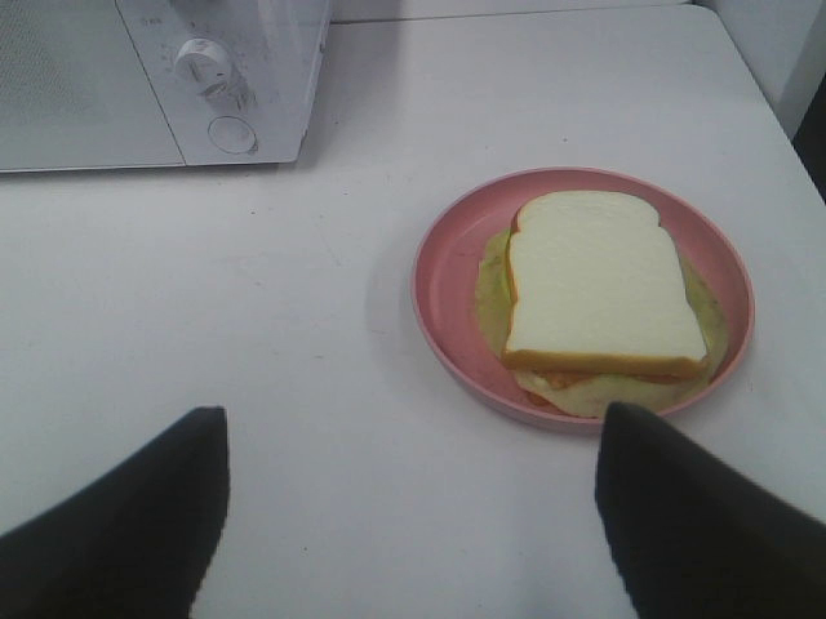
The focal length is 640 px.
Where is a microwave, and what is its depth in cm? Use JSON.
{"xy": [112, 83], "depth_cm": 47.5}
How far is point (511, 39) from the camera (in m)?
0.66
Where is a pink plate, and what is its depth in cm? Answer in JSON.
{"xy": [452, 250], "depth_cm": 46.1}
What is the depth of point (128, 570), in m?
0.08
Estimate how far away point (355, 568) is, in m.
0.34
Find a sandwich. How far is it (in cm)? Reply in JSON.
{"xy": [598, 316], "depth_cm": 36.7}
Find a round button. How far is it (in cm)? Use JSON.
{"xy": [230, 134], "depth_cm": 50.5}
